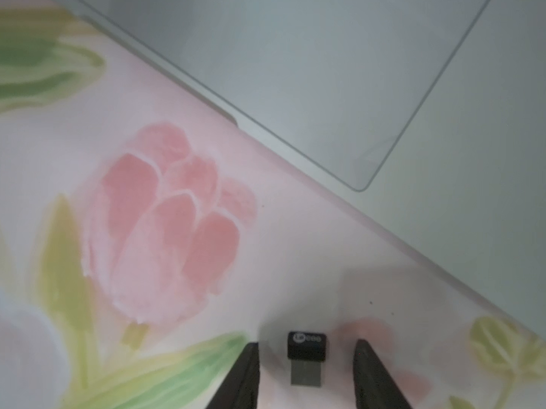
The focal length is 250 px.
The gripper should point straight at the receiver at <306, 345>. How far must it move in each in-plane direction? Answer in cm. Right: 0.0 cm, then up: 0.4 cm.
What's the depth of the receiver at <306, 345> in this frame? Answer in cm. Roughly 9.5 cm.
